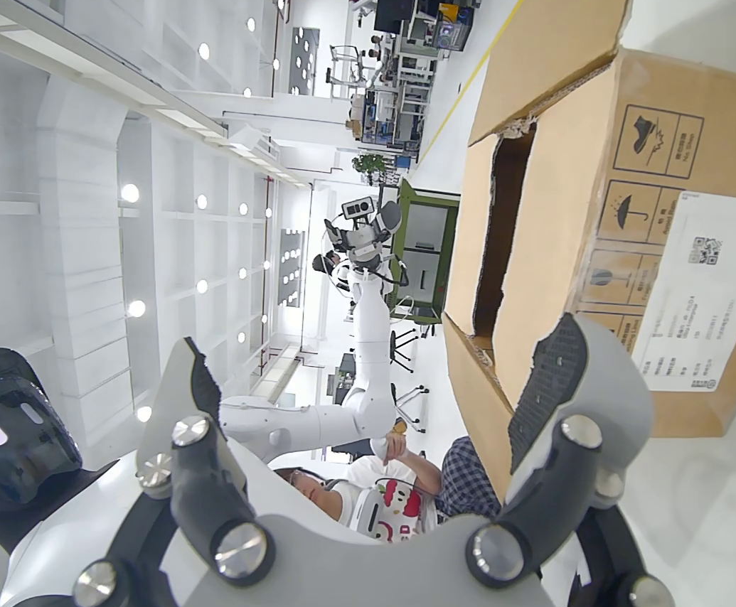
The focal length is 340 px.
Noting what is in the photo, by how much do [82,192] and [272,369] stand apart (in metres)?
4.198

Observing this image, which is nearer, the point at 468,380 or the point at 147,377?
the point at 468,380

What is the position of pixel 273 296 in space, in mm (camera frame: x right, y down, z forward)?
(-2012, -122, 7180)

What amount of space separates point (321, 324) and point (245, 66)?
4728 mm

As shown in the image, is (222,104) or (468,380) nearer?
(468,380)

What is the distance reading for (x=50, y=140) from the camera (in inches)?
130.12

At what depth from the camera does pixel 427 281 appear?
2.053 meters

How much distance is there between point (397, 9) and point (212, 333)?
17.914ft

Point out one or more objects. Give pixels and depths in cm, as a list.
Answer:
- box (625, 191): 18.1 cm

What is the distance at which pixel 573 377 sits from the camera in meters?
0.078

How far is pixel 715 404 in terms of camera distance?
0.216 metres

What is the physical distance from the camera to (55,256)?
3554mm

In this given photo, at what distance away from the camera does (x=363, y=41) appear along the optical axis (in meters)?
5.827

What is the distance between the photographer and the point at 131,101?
3.922 metres

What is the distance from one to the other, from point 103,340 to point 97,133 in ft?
7.807

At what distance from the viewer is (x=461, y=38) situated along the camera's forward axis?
365.6 cm

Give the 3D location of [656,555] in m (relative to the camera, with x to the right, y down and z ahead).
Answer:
(0.262, 0.229, 0.264)

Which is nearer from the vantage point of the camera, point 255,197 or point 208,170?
point 208,170
